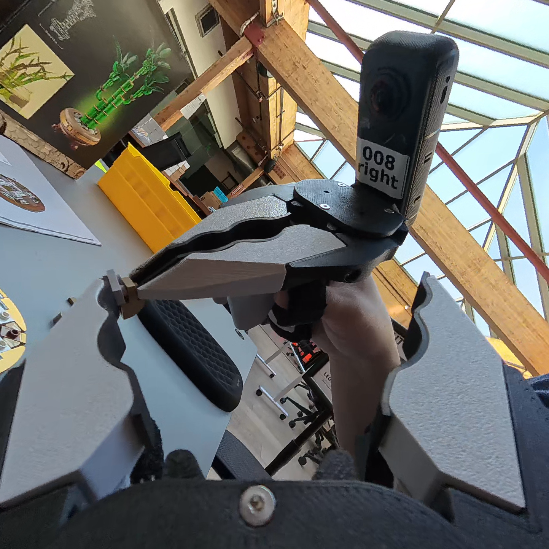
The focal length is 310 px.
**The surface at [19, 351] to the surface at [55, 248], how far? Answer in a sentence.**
The 3D distance between the surface at [19, 351] and the surface at [55, 248] comes to 179 millimetres.

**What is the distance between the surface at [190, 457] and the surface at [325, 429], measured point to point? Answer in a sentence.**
The surface at [190, 457] and the surface at [325, 429] sit about 3569 millimetres from each other.

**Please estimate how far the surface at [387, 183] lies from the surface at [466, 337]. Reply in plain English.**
Straight-line distance, the surface at [387, 183] to the surface at [466, 337]: 133 millimetres.

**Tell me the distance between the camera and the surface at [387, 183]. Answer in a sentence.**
The depth at the surface at [387, 183] is 198 millimetres.

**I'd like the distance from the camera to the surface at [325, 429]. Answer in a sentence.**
Along the camera's viewing axis, the surface at [325, 429] is 3213 millimetres out.

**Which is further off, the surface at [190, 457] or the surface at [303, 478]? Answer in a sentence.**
Checking the surface at [190, 457] against the surface at [303, 478], the farther from the camera turns out to be the surface at [303, 478].

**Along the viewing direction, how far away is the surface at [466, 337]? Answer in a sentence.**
The surface at [466, 337] has a depth from the camera of 90 millimetres.

